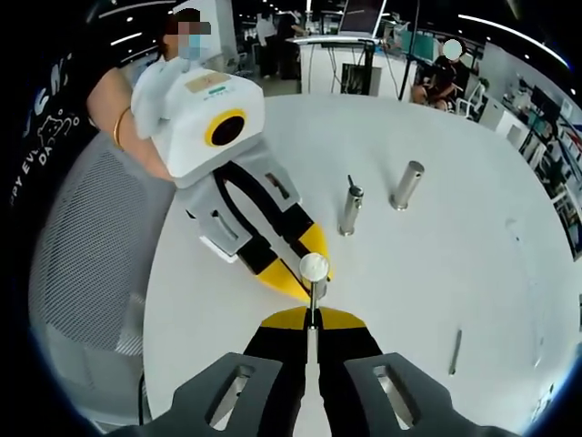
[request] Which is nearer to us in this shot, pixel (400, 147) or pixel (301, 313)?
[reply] pixel (301, 313)
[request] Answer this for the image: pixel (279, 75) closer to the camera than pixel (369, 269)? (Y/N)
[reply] N.
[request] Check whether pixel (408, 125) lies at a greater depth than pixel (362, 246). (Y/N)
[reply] Y.
